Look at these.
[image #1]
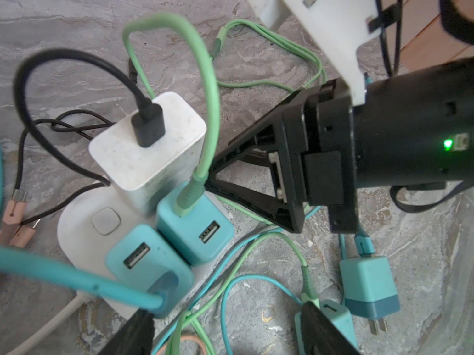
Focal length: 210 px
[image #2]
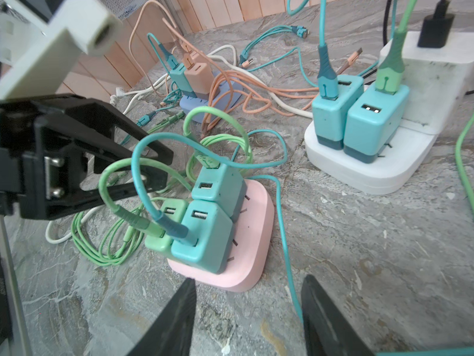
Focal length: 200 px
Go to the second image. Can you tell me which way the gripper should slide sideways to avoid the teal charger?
Left
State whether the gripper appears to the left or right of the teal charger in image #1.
Right
